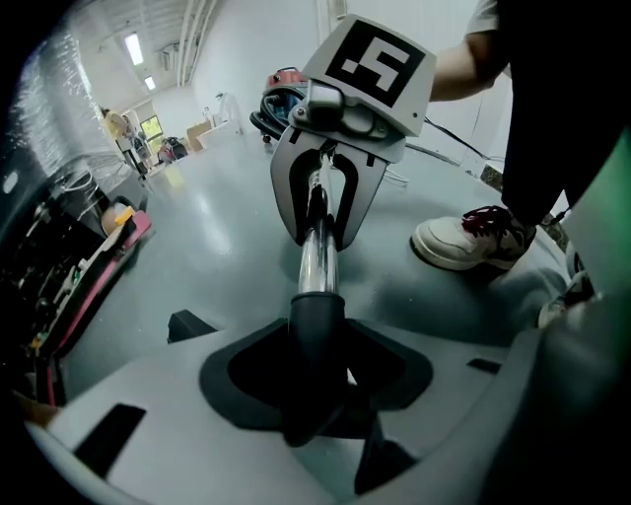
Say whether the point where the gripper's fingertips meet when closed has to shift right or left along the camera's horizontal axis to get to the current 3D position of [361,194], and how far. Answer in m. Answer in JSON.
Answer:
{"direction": "right", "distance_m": 0.034}

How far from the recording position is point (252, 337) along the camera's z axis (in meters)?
0.062

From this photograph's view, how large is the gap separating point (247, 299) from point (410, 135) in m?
0.258

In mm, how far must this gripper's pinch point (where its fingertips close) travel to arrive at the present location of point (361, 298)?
99

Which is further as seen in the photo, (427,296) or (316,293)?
(427,296)

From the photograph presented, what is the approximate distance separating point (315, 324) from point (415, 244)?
235 millimetres

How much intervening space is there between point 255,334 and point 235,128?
10.419 ft

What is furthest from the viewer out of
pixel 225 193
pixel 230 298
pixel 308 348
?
pixel 225 193

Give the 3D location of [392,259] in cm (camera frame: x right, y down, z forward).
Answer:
(12.8, 1.8, 23.0)

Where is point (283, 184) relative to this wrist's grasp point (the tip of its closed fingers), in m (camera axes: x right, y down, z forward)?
(-0.038, -0.113, 0.020)

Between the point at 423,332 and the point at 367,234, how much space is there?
18.5 cm

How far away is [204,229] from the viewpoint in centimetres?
30.2

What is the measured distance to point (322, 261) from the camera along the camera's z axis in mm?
118

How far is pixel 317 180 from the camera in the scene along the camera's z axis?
162 mm

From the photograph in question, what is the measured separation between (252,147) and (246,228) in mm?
866

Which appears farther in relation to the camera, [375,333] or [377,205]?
[377,205]

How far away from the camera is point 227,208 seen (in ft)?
1.147

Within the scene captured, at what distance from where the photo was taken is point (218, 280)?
8.43 inches

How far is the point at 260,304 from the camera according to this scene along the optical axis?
0.624 feet

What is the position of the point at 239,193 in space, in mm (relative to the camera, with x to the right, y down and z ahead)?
(-226, -163, 396)

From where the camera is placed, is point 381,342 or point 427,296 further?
point 427,296

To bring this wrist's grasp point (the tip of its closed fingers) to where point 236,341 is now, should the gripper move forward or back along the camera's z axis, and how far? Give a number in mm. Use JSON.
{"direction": "back", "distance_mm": 55}

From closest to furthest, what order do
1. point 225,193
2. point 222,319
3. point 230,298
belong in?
point 222,319
point 230,298
point 225,193

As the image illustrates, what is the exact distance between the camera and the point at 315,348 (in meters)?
0.079

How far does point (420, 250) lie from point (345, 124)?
223mm

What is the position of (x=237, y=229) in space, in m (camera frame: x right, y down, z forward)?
(-0.166, -0.042, 0.292)

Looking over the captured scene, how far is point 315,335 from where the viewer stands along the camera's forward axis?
8.3cm
